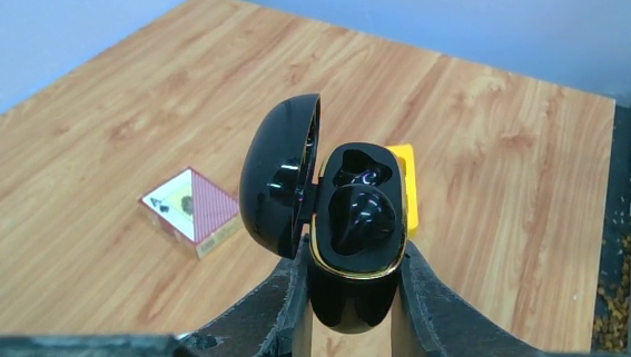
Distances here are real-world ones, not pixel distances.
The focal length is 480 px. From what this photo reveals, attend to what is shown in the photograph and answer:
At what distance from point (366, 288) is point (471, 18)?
0.727m

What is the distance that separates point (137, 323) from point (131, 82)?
0.372 meters

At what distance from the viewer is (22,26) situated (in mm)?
624

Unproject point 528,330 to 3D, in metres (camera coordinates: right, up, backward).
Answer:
(0.187, -0.134, -0.403)

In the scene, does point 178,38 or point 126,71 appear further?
point 178,38

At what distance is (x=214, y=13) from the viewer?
0.822 meters

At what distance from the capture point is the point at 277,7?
35.41 inches

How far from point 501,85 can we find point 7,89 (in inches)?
25.50

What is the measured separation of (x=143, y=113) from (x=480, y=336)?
0.612 metres

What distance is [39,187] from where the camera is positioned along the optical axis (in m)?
0.538

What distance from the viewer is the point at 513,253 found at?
1.518 ft

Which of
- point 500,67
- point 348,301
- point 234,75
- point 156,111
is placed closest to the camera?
point 348,301

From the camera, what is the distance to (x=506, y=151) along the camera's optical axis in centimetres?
57.2

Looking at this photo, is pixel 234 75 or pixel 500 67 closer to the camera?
pixel 234 75

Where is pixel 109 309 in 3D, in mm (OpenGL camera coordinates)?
(-177, -114, -431)

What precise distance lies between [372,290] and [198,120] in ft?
1.792

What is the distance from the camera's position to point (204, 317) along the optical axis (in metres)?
0.423

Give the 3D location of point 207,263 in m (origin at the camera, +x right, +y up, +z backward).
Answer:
(-0.101, -0.080, -0.464)

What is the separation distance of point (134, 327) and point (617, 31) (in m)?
0.708

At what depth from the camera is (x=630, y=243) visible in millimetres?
479

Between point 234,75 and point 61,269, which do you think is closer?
point 61,269

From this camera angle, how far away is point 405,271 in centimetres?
11.4

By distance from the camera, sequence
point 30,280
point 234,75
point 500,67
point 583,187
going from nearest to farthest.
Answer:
point 30,280, point 583,187, point 234,75, point 500,67
